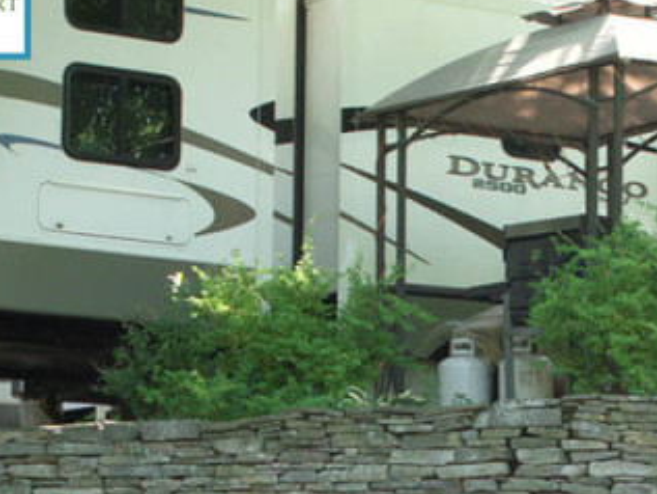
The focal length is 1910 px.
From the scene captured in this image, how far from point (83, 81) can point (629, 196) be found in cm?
399

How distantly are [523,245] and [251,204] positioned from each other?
6.69 ft

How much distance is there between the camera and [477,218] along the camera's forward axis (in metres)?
13.7

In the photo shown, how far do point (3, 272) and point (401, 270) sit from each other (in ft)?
8.35

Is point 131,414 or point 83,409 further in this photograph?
point 83,409

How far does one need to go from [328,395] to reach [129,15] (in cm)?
297

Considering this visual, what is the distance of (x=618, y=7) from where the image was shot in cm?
1271

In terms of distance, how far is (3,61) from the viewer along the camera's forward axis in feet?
40.0

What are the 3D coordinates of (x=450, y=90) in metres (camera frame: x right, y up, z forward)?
(0.78, 1.00, 12.20)

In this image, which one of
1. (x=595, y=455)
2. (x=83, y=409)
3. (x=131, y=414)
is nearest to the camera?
(x=595, y=455)

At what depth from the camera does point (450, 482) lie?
10941 millimetres

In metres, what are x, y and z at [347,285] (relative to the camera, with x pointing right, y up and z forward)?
(0.13, -0.26, 13.01)

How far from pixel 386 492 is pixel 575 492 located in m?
1.13

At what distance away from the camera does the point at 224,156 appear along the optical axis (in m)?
12.9

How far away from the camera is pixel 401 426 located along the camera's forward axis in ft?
36.4

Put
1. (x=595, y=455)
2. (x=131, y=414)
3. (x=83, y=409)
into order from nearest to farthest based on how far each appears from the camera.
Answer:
(x=595, y=455), (x=131, y=414), (x=83, y=409)

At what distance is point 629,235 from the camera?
1129cm

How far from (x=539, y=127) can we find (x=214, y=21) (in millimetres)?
2494

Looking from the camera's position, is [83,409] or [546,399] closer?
[546,399]

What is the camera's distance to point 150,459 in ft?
37.9

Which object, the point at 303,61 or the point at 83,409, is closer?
the point at 303,61

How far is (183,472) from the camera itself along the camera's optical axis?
1149cm

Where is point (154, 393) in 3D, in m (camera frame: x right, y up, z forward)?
(-1.08, -0.91, 11.87)
